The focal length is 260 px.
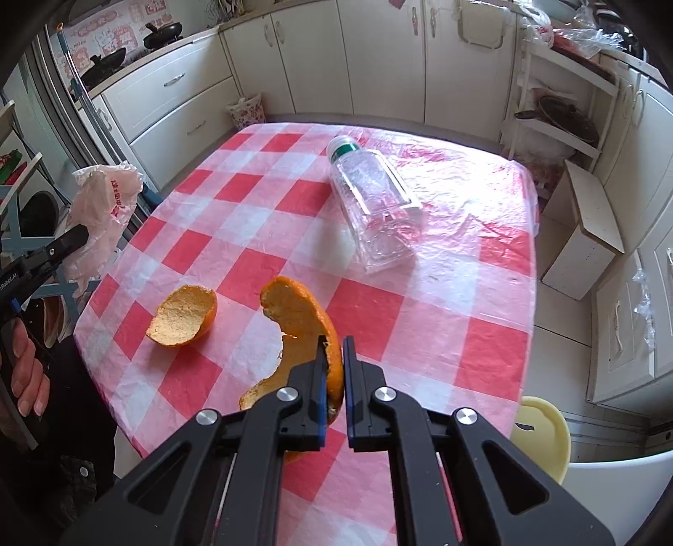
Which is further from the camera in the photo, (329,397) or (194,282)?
(194,282)

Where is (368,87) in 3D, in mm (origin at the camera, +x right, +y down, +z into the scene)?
(151, -916, 964)

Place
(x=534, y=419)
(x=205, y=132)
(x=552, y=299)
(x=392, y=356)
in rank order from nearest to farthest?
(x=392, y=356)
(x=534, y=419)
(x=552, y=299)
(x=205, y=132)

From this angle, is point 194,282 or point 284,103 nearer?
point 194,282

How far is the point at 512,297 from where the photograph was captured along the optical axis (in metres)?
0.180

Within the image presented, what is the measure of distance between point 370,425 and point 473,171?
31.2 cm

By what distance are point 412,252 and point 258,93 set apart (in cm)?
153.7

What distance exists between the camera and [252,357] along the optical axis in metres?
0.189

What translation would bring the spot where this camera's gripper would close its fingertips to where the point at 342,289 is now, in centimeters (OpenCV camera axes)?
(0.4, -3.0, 8.2)

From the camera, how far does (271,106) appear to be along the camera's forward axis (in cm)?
125.6

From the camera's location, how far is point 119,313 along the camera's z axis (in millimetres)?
229

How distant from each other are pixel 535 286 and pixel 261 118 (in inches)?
61.43

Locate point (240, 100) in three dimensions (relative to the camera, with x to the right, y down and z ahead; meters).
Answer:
(-0.564, -1.064, 1.165)

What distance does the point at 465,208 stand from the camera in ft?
0.782

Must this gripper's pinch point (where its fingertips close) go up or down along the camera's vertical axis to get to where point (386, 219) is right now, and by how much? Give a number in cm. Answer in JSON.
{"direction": "up", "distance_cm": 8.0}

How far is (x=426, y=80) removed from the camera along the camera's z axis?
808 mm

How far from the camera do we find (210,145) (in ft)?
4.063

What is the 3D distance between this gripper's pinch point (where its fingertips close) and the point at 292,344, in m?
0.027

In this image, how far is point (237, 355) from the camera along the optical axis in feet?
0.626

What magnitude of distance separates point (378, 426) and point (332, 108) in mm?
1453

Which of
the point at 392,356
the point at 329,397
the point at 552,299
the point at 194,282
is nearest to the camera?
the point at 329,397

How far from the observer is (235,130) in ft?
4.384

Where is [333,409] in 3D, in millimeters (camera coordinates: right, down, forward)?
(-1, 51, 94)

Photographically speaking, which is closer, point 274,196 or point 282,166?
point 274,196

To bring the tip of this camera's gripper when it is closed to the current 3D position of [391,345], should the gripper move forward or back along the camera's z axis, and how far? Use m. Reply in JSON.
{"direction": "forward", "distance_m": 0.050}

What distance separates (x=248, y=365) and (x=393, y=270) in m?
0.140

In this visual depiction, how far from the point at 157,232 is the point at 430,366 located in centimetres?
36.7
